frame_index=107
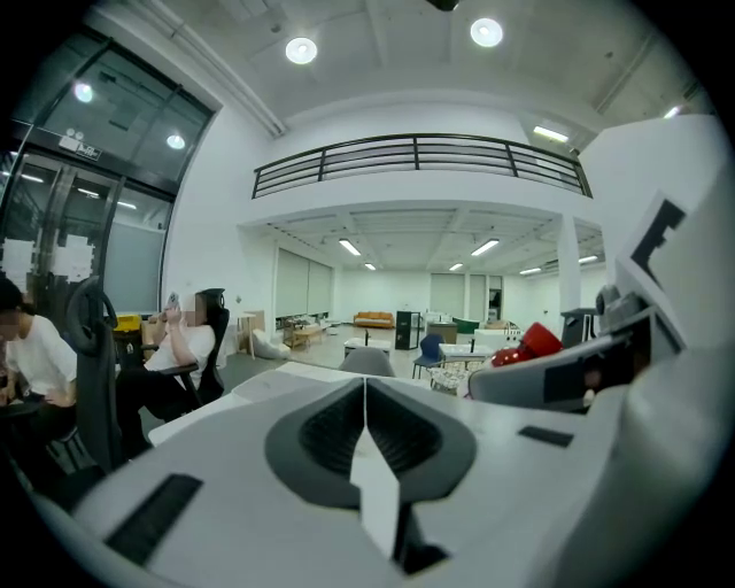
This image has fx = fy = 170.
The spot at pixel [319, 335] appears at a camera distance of 15.7 feet.
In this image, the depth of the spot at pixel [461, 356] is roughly 5.8 feet.
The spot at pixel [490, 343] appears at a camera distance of 11.9 feet.
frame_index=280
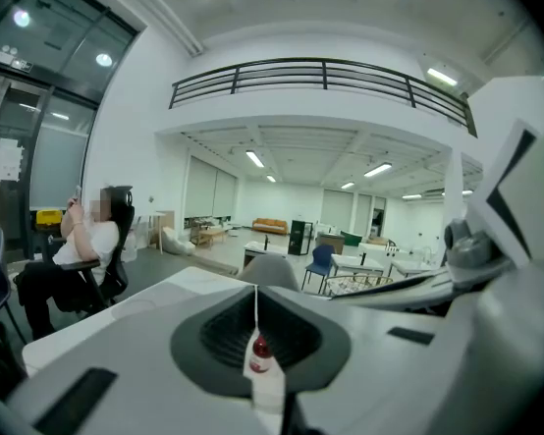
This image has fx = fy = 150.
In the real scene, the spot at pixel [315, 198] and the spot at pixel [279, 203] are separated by 4.5 feet, point to point.
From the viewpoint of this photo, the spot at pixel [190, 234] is 12.0 feet away.
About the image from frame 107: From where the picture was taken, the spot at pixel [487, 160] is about 6.1 feet away.
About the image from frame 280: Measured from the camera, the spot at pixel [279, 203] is 18.3 feet away.
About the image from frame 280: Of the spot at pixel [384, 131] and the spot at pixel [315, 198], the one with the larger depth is the spot at pixel [315, 198].
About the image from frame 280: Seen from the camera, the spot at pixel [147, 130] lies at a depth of 6.4 feet.
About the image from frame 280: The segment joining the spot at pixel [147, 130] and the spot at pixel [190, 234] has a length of 8.9 feet.
